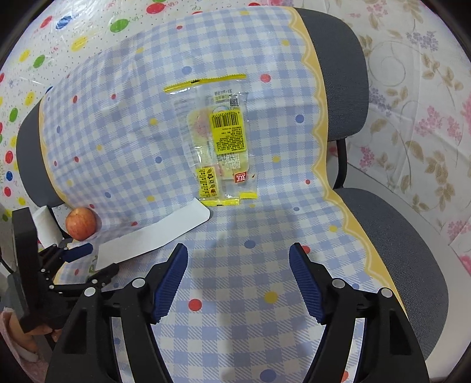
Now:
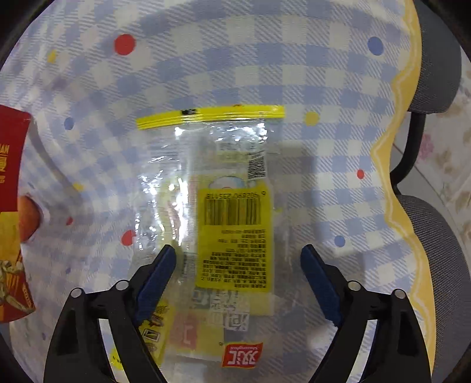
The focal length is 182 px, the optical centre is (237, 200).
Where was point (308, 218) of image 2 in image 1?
[280, 203]
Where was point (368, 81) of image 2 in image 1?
[300, 136]
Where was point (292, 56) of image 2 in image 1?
[264, 134]
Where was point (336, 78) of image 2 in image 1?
[284, 139]
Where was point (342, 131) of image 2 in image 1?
[292, 162]
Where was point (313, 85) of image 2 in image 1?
[274, 144]
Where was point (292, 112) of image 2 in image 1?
[267, 157]
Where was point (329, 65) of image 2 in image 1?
[280, 135]
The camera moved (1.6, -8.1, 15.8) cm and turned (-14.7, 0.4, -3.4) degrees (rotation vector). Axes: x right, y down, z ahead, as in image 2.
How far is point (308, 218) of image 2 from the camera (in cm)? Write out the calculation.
Match in image 1: (280, 203)
Lens distortion: small
With the camera's turn undone = (280, 203) rotated by (14.7, -0.4, 3.4) degrees = (281, 158)
Disparity in y = 158 - 218 = -60 px
Pixels from centre = 158 - 200 = -42 px
Depth = (focal length * move down - pixels from centre * move ahead) / disparity = (182 * (-8.1) - (-42) * 15.8) / (-60) = (-1474.2 - (-663.6)) / (-60) = -810.6 / (-60) = 13.5 cm
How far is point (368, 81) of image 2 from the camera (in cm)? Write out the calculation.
Match in image 1: (300, 136)
Lens distortion: too large to triangulate
Depth by eye ~ 8.2 cm
